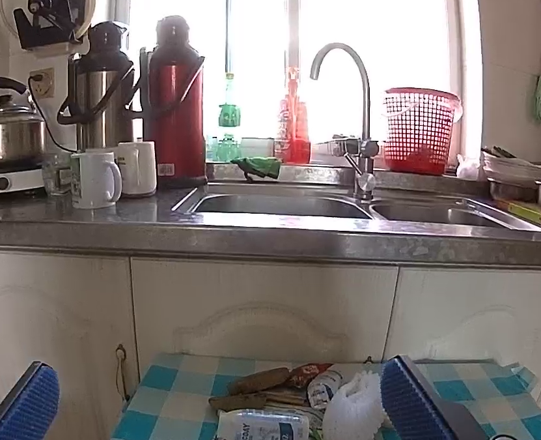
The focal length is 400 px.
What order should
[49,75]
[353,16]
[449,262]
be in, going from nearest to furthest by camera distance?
[449,262]
[49,75]
[353,16]

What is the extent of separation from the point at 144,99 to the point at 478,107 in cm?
94.4

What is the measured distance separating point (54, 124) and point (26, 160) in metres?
0.264

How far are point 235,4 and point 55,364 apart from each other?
109.7cm

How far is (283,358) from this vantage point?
0.605m

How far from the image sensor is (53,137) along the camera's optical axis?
0.948 meters

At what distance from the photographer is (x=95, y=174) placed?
2.079 ft

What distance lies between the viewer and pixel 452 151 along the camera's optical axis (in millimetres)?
1174

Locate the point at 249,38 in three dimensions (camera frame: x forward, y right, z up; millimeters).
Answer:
(1132, -50, 554)

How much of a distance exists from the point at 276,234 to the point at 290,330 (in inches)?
6.34

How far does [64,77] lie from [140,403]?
947 mm

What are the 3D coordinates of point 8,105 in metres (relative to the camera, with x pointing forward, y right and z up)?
(0.770, -0.609, 0.288)

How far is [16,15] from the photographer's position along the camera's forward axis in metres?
0.840

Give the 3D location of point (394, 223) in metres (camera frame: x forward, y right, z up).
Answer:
(0.606, 0.194, -0.003)

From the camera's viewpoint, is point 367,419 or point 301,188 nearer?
point 367,419

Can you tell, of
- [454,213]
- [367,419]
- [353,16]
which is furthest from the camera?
[353,16]

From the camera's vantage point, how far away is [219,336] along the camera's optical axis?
1.949 feet

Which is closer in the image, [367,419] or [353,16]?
[367,419]

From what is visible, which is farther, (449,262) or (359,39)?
(359,39)

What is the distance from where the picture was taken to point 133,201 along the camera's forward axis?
70.7cm

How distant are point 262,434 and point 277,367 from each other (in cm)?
21.7

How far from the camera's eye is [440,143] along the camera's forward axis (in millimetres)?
1016

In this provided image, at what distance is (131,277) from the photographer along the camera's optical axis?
22.54 inches
